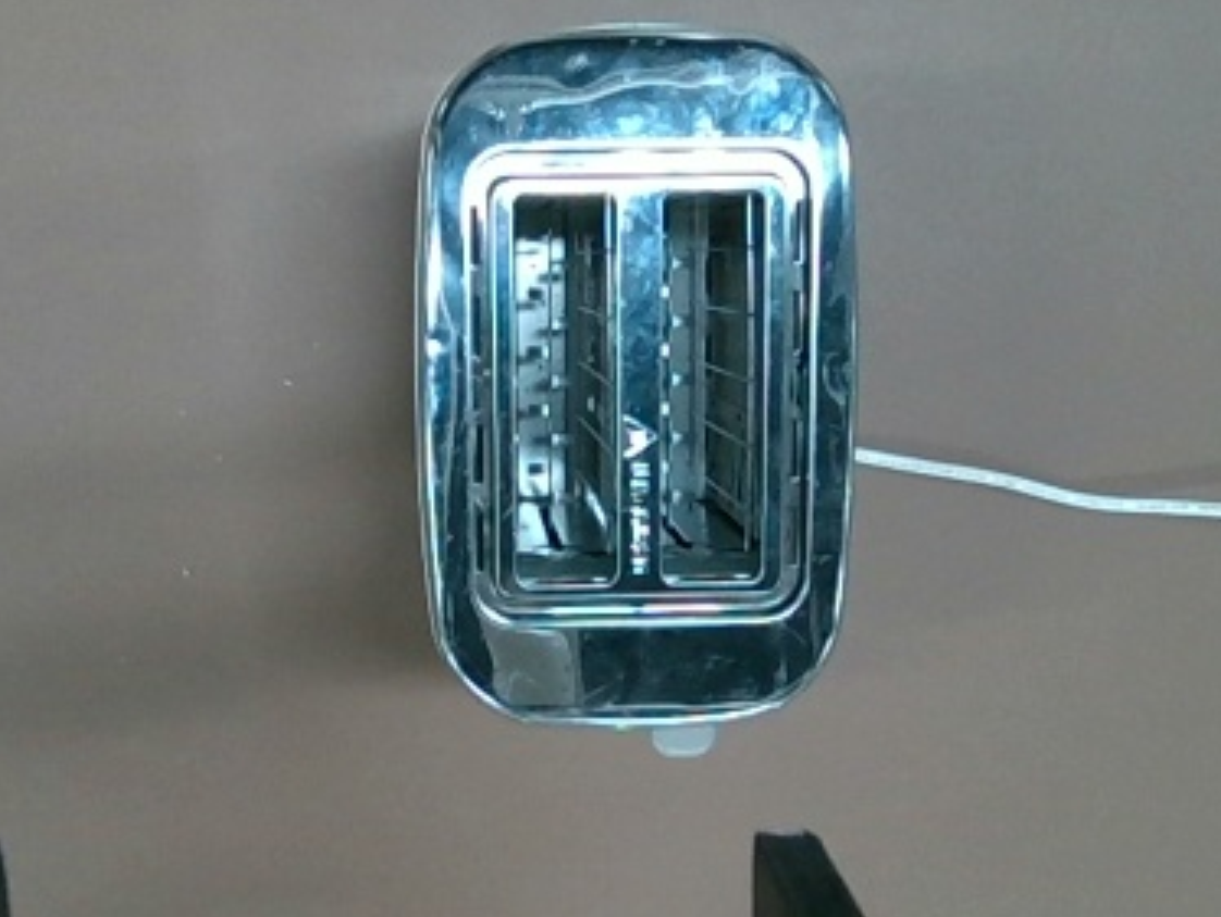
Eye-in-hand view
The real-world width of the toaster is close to 0.154 m.
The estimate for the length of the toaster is 0.246 m.
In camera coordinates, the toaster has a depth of 0.450 m.
